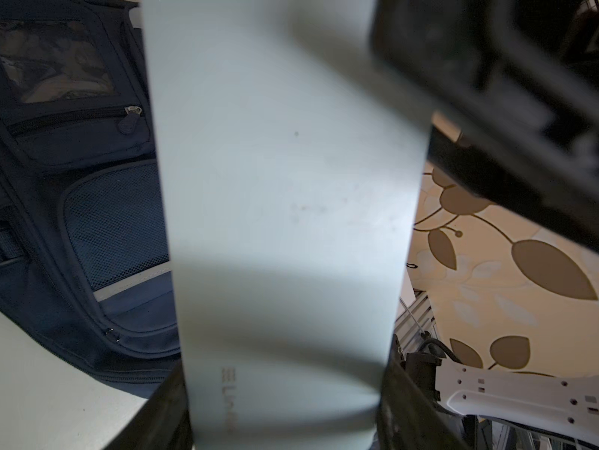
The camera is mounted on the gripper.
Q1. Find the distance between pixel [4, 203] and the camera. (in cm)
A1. 20.6cm

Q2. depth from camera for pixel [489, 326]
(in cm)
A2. 65.7cm

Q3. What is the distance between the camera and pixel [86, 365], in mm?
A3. 233mm

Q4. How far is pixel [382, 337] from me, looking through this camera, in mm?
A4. 74mm

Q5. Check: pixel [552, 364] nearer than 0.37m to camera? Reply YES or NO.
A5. NO

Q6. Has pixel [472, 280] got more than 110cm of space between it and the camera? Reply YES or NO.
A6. NO

